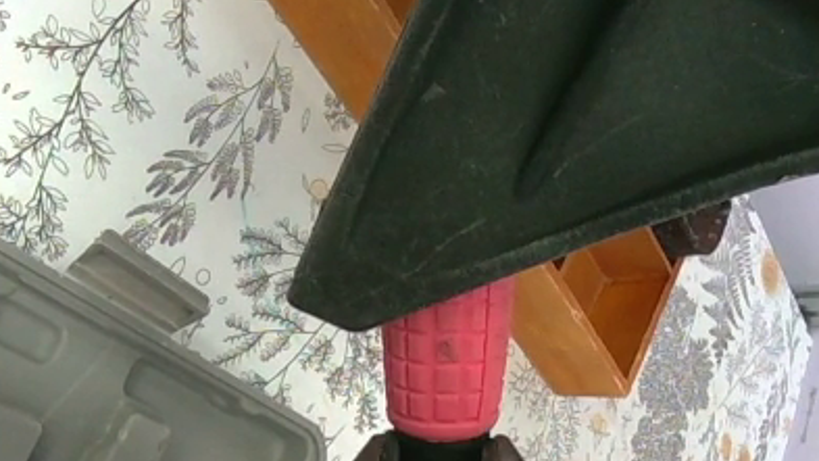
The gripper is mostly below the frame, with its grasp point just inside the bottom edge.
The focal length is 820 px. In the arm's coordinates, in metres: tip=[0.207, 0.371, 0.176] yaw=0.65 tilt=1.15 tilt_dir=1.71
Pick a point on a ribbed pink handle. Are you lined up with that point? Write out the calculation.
Ribbed pink handle: at (447, 353)
Spot straight below the gripper: (69, 430)
Offset right in the picture ≈ -0.014 m (as if seen from straight overhead; perspective puts the point's pixel right of the landing spot)
Offset up in the picture ≈ 0.018 m
Picture right, in the arm's axes = (cos(yaw), sin(yaw)) = (cos(0.65), sin(0.65)) = (0.796, 0.605)
Picture up, in the arm's axes = (-sin(yaw), cos(yaw)) = (-0.605, 0.796)
Move = offset right × picture right + offset up × picture up = -0.014 × (0.796, 0.605) + 0.018 × (-0.605, 0.796) = (-0.022, 0.006) m
Goal = tip + move = (0.207, 0.371) + (-0.022, 0.006) = (0.185, 0.377) m
Distance to move = √((-0.022)² + 0.006²) = 0.023 m
Lined up (within 0.02 m)? 0.023 ≥ 0.02, so no
